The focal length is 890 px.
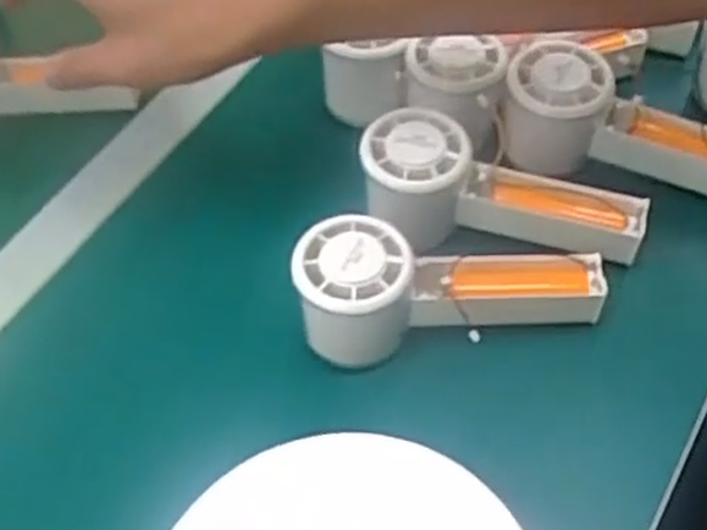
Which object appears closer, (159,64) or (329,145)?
(159,64)

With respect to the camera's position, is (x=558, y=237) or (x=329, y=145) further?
(x=329, y=145)

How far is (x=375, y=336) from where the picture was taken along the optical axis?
1.459ft

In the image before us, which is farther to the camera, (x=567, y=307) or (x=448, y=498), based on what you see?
(x=567, y=307)

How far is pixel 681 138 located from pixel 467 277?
14.4cm

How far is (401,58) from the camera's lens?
0.515 m

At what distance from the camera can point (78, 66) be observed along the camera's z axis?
17.35 inches

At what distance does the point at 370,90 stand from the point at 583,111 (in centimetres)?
12.9

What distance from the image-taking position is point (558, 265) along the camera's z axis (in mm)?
449

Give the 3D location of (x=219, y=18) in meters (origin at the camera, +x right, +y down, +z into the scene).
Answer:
(-0.062, -0.114, 0.415)

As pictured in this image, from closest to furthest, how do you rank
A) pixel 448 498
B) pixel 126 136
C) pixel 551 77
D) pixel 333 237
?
pixel 448 498
pixel 333 237
pixel 551 77
pixel 126 136

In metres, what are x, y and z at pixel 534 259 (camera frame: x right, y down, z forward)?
(0.091, -0.003, 0.448)

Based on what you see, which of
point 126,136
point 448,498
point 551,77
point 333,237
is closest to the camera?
point 448,498

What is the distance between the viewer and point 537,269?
45.1 cm

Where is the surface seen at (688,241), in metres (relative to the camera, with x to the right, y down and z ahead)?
(0.182, -0.013, 0.482)

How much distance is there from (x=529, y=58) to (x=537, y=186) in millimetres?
75

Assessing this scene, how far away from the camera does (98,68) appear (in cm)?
43.9

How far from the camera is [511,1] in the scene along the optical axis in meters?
0.396

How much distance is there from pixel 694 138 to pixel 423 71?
152 millimetres

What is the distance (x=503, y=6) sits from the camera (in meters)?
0.399

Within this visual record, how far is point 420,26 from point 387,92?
0.392 ft

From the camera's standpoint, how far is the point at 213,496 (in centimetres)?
40.7

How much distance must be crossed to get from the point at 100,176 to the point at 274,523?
26.8cm
